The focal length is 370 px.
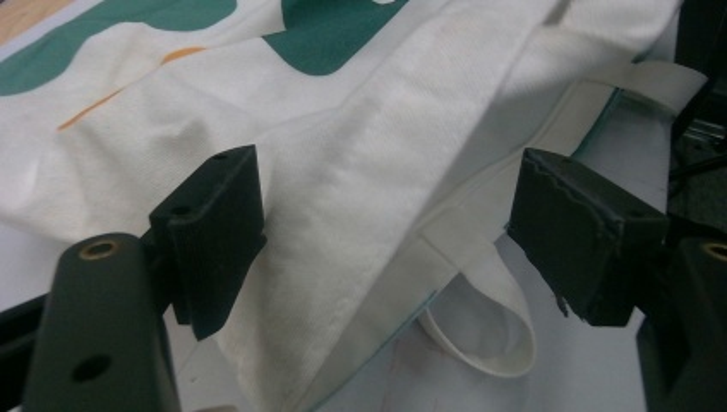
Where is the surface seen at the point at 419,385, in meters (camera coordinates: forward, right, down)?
(0.168, 0.025, 0.081)

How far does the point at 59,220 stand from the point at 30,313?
11.8cm

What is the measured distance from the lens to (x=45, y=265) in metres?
0.202

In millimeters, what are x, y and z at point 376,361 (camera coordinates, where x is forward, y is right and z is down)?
(174, 6, 73)

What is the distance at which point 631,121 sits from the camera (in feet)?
0.851

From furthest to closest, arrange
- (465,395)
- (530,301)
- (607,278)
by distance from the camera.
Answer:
(530,301)
(465,395)
(607,278)

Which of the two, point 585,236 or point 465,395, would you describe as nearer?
point 585,236

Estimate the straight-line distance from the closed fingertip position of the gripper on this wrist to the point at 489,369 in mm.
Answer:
111

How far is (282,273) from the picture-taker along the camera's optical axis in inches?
4.54

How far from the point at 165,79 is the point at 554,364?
22.1 cm

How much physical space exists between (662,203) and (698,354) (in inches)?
8.47

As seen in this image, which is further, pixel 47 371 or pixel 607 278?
pixel 607 278

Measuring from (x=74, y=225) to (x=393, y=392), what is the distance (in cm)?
15.6

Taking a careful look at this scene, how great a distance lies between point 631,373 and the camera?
0.558 ft

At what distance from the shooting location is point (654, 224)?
2.73 inches

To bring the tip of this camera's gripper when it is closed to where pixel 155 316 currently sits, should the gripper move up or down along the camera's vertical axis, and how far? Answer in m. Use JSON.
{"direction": "down", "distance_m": 0.022}

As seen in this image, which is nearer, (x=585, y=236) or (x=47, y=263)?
(x=585, y=236)

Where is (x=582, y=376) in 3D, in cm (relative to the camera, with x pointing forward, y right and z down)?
(16.9, 10.0, 7.8)

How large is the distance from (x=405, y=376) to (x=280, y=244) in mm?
96

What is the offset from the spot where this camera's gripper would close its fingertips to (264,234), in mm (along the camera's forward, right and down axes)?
(11, -36, 14)

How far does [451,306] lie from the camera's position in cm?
18.6

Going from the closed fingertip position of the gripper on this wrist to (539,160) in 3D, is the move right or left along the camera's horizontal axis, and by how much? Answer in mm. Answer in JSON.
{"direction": "right", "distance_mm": 40}

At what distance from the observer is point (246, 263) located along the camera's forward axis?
3.88 inches

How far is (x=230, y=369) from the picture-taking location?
17.4 centimetres

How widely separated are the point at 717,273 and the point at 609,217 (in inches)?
0.70

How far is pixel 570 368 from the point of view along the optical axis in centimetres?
17.1

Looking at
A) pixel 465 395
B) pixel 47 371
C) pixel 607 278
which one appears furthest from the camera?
pixel 465 395
